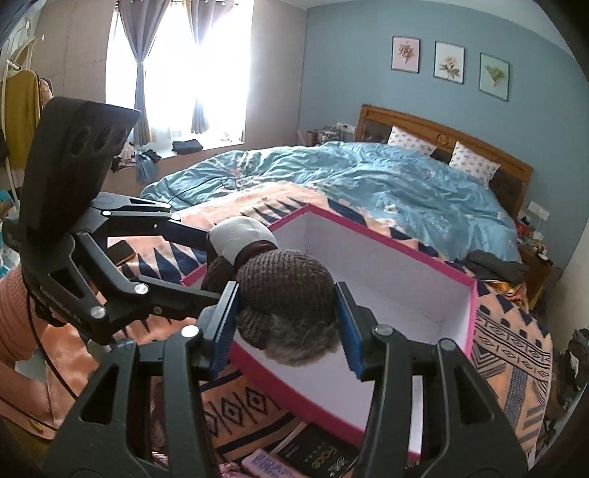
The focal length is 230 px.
> Between the surface at (332, 94) and the surface at (190, 297), which is further from where the shot was taken?
The surface at (332, 94).
> distance from the surface at (124, 223) to the surface at (219, 102)?
8.3 ft.
> Work out how far the surface at (383, 72) is from the camera's viewpoint.
5.6 ft.
> From the camera's point of view, is the surface at (219, 102) or the surface at (468, 154) farther away?
The surface at (219, 102).
> Can you tell how far the surface at (333, 182) is from the camera?
2.9 ft.
> What's the distance to the surface at (124, 223) from the camera position?
0.5 ft.
> In three-dimensional space, how far apart are the surface at (383, 72) and the surface at (468, 154)?
3.8 ft.
